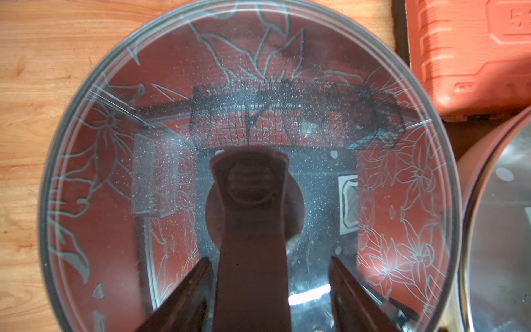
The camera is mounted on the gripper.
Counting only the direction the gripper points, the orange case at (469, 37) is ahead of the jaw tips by 154 millimeters.
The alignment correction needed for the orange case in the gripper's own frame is 200 millimeters right and 107 millimeters up.
